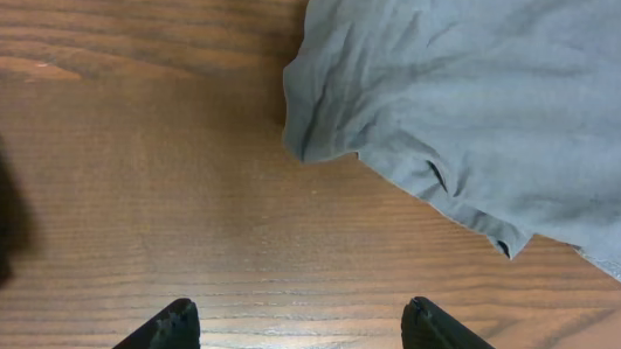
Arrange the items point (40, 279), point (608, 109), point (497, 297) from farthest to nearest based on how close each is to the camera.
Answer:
point (608, 109), point (497, 297), point (40, 279)

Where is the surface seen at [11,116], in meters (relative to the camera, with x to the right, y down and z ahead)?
(-0.186, -0.036, 0.231)

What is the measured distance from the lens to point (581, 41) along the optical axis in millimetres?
292

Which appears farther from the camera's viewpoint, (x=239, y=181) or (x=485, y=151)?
(x=485, y=151)

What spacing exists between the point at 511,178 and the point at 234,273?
0.204 m

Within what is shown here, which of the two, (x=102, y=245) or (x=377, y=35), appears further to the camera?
(x=377, y=35)

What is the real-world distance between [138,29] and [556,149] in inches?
12.04

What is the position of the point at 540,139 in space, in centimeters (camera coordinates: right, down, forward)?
(16.8, -2.5, 27.9)

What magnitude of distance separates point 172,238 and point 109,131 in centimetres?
8.0

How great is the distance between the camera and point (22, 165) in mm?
228

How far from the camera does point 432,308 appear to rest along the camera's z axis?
83 millimetres

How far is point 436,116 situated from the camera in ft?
0.878

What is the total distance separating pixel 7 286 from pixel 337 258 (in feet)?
0.655

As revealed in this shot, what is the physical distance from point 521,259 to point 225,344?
0.692ft

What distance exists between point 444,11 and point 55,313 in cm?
32.4

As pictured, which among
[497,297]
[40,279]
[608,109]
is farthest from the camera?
[608,109]

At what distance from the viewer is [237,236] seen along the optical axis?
242 mm

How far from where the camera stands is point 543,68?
0.285m

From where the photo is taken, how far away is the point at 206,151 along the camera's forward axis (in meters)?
0.247

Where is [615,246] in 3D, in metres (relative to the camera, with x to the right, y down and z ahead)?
(0.220, 0.052, 0.274)

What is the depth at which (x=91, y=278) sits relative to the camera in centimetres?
22.5

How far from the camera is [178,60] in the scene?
0.253 metres

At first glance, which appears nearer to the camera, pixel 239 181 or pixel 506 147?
pixel 239 181
